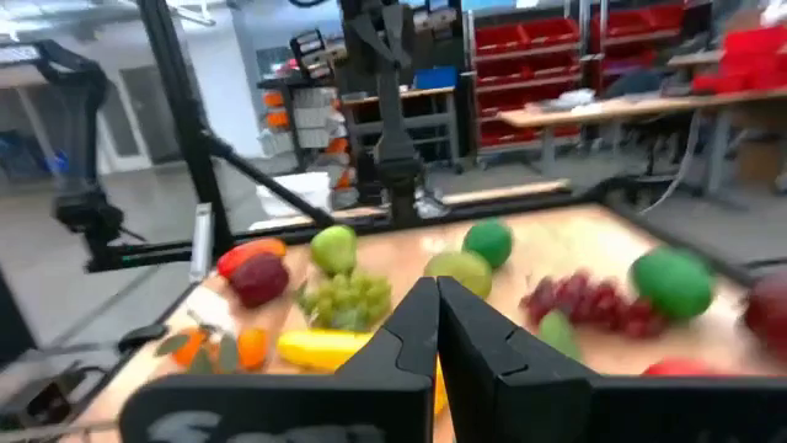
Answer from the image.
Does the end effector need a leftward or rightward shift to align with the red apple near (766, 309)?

Right.

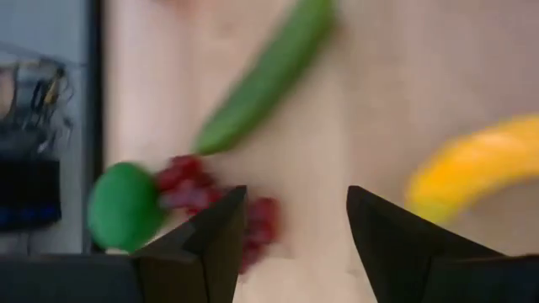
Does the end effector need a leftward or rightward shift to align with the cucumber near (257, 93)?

Left.

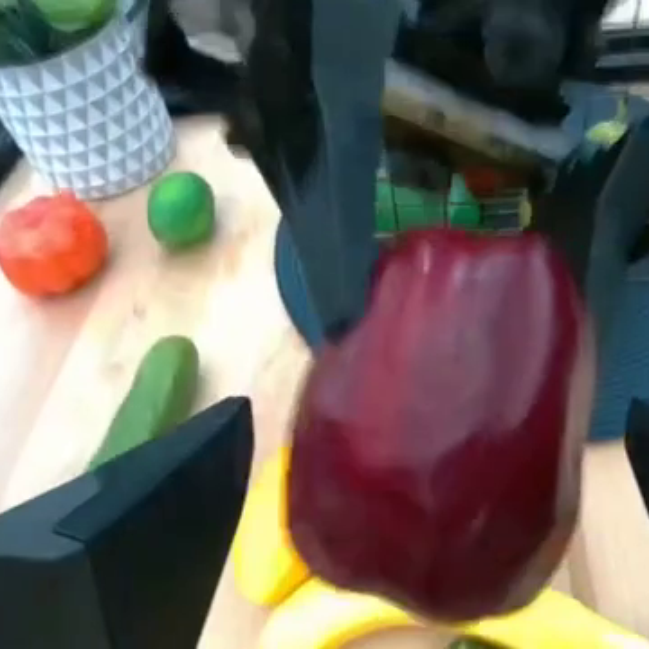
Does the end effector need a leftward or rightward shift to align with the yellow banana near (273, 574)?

Left.

